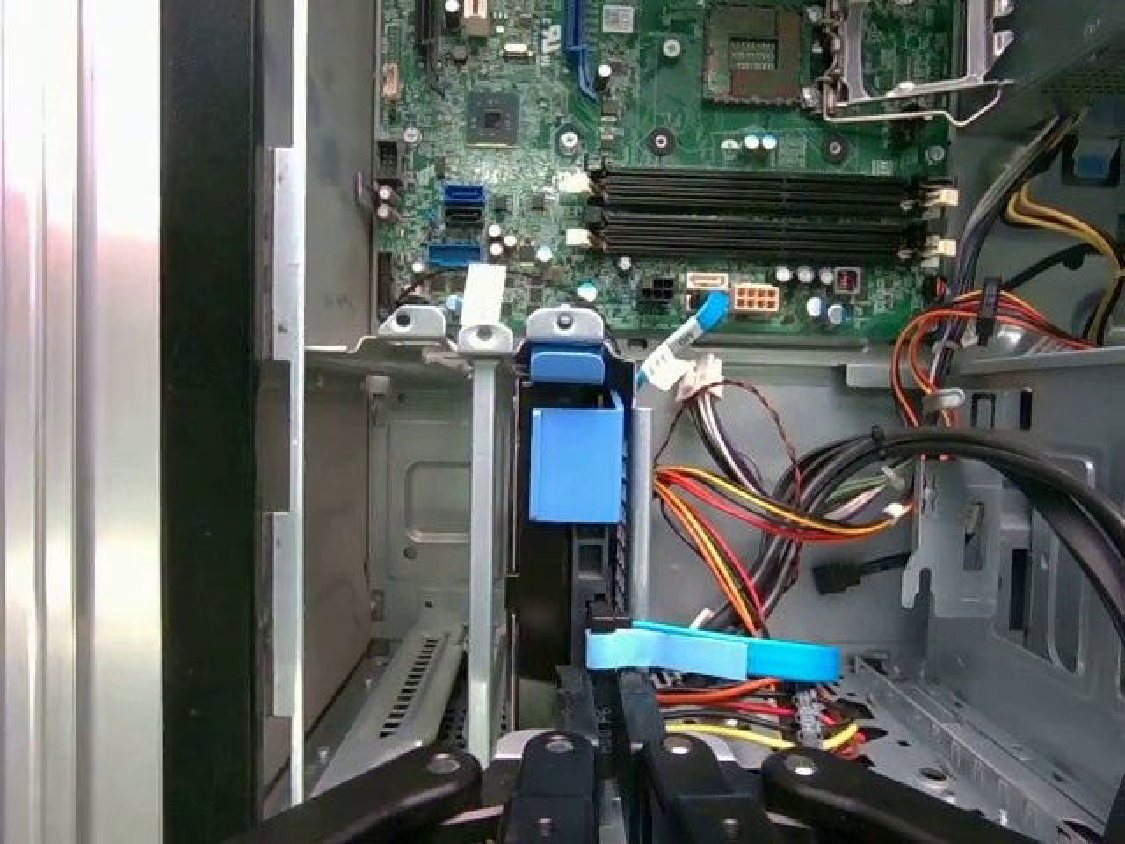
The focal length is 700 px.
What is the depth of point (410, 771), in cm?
10.3
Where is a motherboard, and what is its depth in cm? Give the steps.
Pixel: (638, 153)
Edges: (377, 157), (943, 173)
Span in pixels = √((943 − 377)² + (173 − 157)²) = 566 px
Actual span ≈ 23.9 cm
Depth = focal length × actual span ÷ span in pixels = 700 × 23.9 ÷ 566 = 29.6 cm
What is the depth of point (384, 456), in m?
0.309
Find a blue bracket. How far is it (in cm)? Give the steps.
Pixel: (642, 646)
Edges: (587, 642), (839, 662)
Span in pixels = √((839 − 587)² + (662 − 642)²) = 253 px
Actual span ≈ 5.6 cm
Depth = focal length × actual span ÷ span in pixels = 700 × 5.6 ÷ 253 = 15.5 cm
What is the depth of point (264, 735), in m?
0.145
